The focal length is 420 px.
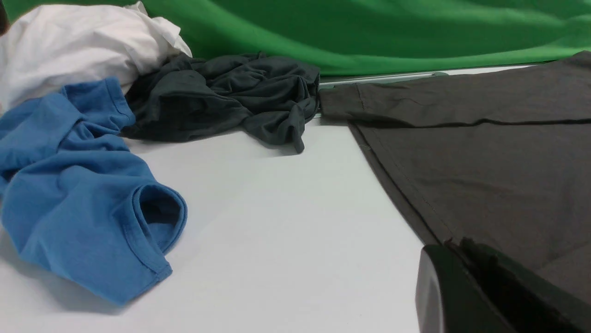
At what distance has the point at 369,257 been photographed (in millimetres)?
330

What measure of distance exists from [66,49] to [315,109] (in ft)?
0.969

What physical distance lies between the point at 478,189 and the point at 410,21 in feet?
1.058

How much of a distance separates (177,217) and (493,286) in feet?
0.975

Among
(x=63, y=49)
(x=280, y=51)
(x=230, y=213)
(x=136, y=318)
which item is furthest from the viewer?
(x=280, y=51)

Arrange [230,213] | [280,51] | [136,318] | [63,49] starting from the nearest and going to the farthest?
[136,318]
[230,213]
[63,49]
[280,51]

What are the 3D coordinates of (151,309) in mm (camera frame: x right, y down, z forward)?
(-102, 97, 295)

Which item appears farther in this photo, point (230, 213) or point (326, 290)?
point (230, 213)

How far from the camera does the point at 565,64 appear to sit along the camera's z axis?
644 mm

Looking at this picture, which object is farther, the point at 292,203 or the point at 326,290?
the point at 292,203

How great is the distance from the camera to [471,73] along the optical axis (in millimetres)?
641

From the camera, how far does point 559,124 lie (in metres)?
0.496

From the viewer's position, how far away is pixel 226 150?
0.478 metres

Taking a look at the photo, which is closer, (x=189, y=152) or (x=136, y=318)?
(x=136, y=318)

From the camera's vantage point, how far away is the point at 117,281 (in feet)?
0.975

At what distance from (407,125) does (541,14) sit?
1.081ft

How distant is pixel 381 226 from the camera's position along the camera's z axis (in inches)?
14.10

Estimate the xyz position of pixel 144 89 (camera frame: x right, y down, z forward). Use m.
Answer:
(-0.185, -0.100, 0.509)

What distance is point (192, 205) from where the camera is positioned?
0.394m

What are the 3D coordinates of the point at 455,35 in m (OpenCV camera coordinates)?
(0.240, -0.206, 0.635)

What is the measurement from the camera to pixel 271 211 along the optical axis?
382 mm

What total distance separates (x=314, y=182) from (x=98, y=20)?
320 mm

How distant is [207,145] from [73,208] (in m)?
0.191
